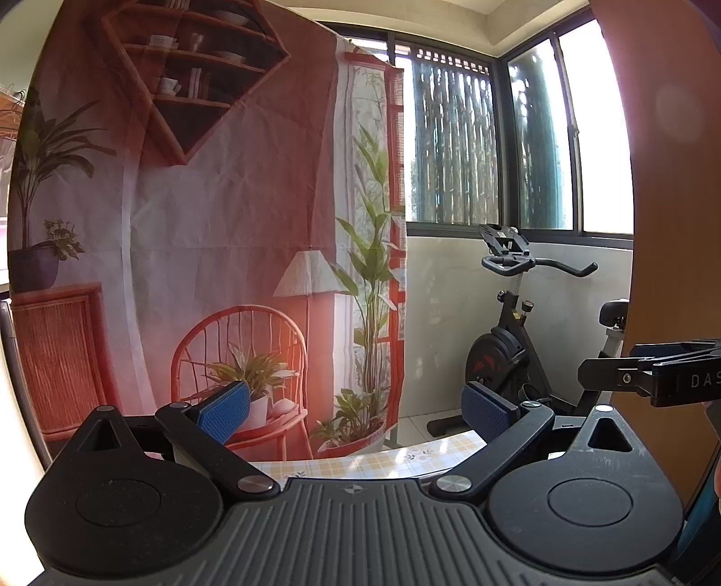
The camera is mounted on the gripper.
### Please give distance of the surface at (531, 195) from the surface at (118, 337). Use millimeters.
I get 2005mm.

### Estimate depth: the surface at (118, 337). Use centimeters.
The camera is 56.3cm from the surface at (118, 337).

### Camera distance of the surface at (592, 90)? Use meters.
1.087m, roughly.

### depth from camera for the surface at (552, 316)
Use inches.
56.3in.

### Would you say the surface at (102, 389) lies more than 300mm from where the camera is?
yep

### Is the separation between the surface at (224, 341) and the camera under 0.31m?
nope

